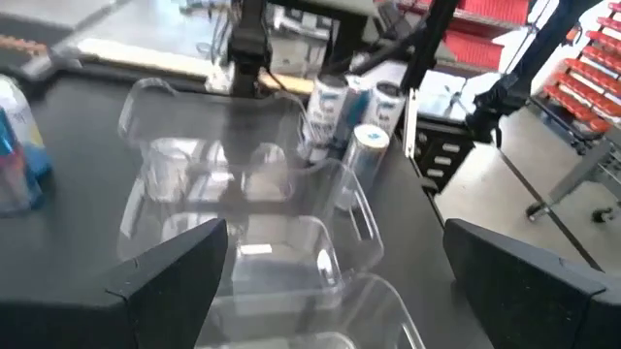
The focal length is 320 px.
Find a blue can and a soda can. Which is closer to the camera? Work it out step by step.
Blue can: pixel (20, 190), depth ≈ 37.4 cm
Soda can: pixel (359, 90), depth ≈ 56.4 cm
Compare the depths: 37.4 < 56.4
Answer: blue can
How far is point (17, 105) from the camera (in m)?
0.367
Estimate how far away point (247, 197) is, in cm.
49.0
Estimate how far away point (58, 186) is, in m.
0.427
